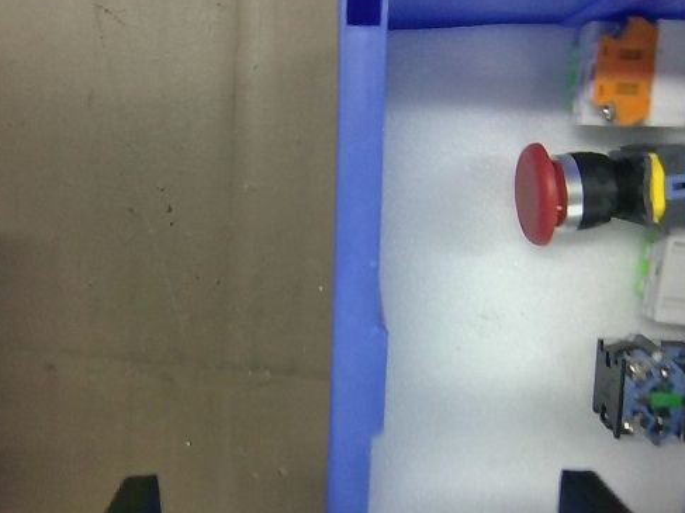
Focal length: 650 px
closer to camera: the switch bin at x=359, y=269 or the surface at x=469, y=132?
Answer: Should be the switch bin at x=359, y=269.
From where this photo was taken, how far away is the surface at x=179, y=92? [mm]
Answer: 268 millimeters.
Is the surface at x=146, y=412 in excess of 620 millimeters from the lens? (yes/no)
Answer: no
Tell me the distance from the viewpoint to the surface at x=535, y=443. [mm]
Answer: I'd say 276 millimeters.
